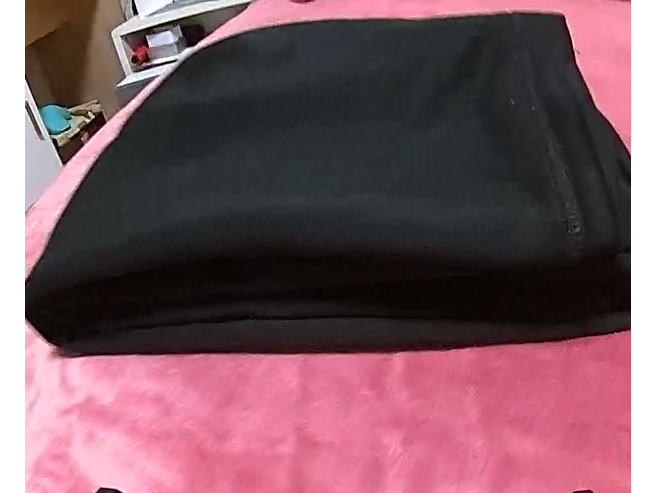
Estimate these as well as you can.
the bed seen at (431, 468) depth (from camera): 166 mm
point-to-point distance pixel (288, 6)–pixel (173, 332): 961 mm
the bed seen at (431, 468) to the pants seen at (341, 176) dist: 118 mm
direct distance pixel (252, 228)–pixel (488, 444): 121 mm
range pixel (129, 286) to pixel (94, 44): 2243 mm
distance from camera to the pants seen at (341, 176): 203 mm
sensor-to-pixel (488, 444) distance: 169 mm
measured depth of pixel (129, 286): 224 mm
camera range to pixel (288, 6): 1008 mm
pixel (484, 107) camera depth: 228 mm
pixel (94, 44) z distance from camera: 2001 mm
